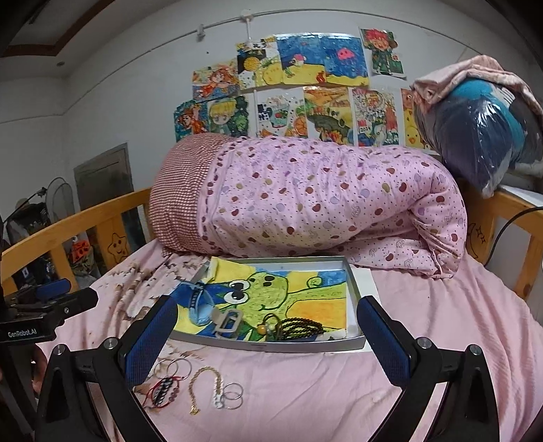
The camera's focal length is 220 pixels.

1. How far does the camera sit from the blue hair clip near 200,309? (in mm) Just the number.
368
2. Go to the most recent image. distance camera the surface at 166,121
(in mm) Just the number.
1204
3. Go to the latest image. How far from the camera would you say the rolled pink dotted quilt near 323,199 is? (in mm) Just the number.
449
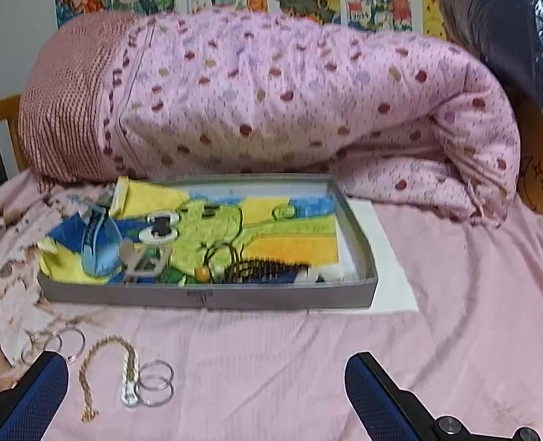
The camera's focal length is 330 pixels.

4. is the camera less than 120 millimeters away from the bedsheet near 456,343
nope
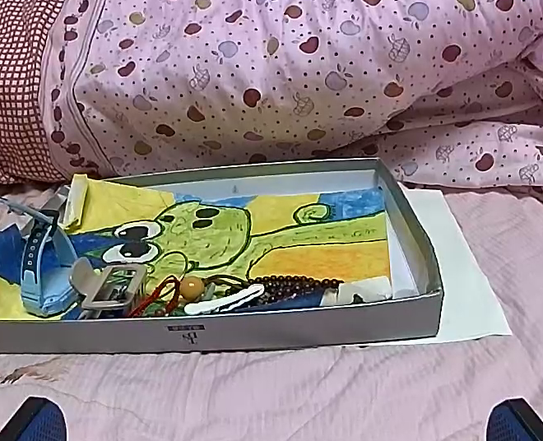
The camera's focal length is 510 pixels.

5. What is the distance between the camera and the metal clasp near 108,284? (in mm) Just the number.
358
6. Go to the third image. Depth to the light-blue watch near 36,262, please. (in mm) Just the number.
361
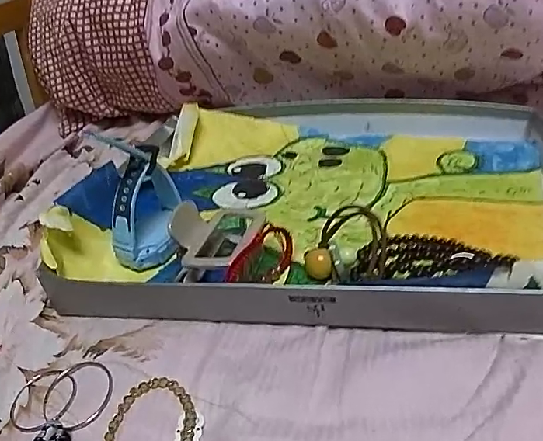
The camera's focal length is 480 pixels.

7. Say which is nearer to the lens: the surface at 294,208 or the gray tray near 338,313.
gray tray near 338,313
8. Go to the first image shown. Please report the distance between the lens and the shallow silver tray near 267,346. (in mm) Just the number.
282
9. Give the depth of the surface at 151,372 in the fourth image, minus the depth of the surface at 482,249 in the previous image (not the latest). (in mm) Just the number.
-170
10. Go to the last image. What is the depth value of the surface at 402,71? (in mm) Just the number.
409
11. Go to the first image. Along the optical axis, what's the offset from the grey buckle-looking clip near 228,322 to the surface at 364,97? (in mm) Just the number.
664
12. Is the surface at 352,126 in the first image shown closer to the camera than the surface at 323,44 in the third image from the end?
nope
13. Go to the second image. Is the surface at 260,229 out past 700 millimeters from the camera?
nope
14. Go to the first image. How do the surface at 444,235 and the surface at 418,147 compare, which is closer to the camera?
surface at 444,235
